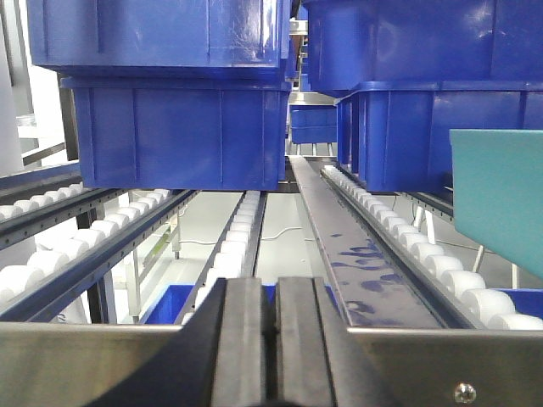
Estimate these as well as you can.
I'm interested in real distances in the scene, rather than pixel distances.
The distance of the spot at 225,86 from the spot at 394,298 is about 44.6 cm.
The additional distance from the camera to the spot at 225,86, beyond the spot at 176,368, is 54.2 cm.
The spot at 529,78 lies at roughly 67.9 cm from the camera.
